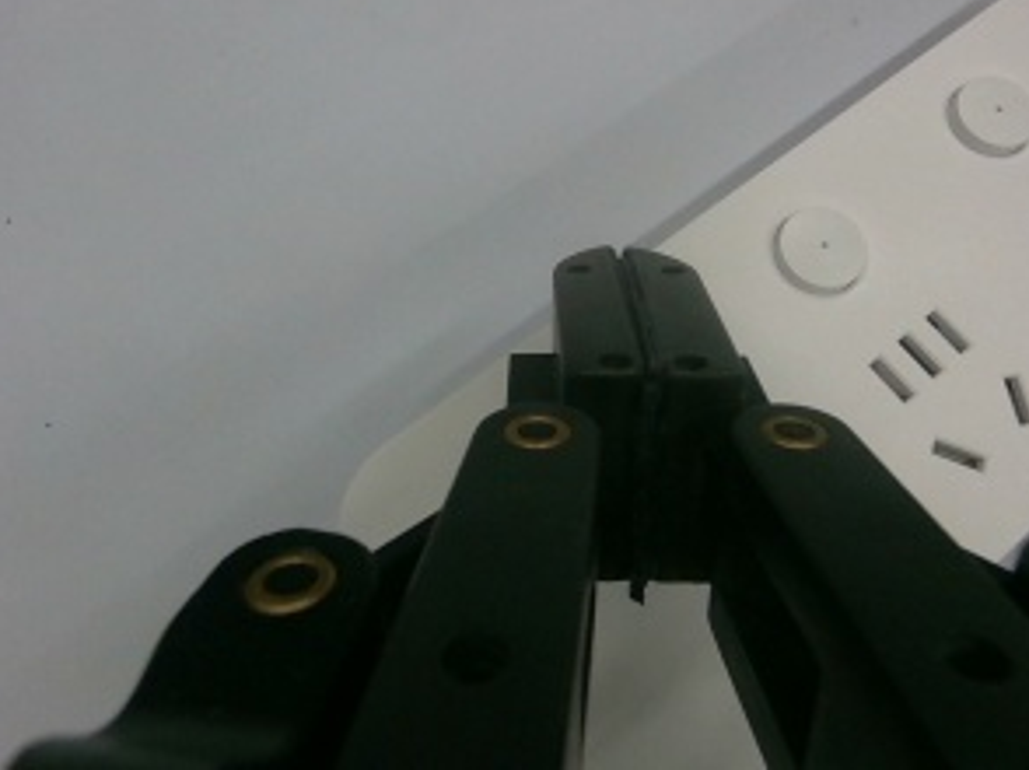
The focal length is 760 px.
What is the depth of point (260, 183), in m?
0.16
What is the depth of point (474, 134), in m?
0.16
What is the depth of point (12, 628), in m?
0.13
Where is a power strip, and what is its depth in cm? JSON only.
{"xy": [992, 260], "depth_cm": 12.2}
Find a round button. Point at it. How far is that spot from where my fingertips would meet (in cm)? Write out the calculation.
Where the fingertips would meet: at (597, 317), depth: about 10.8 cm
Round button: at (817, 236), depth: about 12.1 cm
Forward = object depth - fingertip depth = 12.1 - 10.8 = 1.3 cm
Right of the fingertips: about 3.6 cm
Down from the fingertips: about -1.4 cm
Straight-line distance = sqrt(forward^2 + right^2 + down^2) = sqrt(1.3^2 + 3.6^2 + (-1.4)^2) = 4.1 cm
